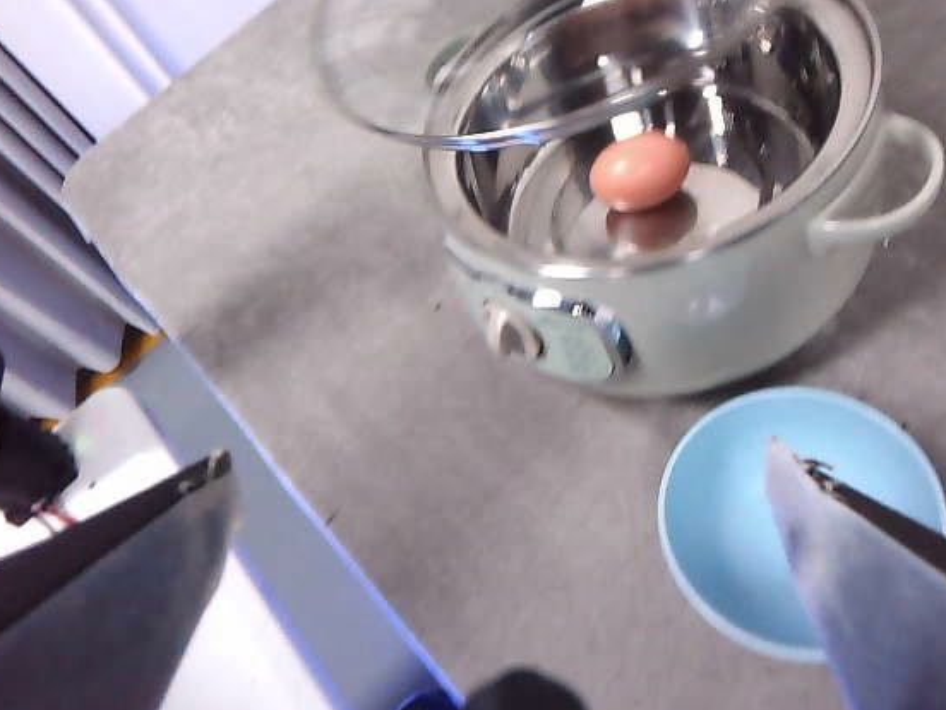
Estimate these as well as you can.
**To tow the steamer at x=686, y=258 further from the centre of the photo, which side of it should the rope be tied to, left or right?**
Right

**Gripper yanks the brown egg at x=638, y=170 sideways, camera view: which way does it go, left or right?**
Left

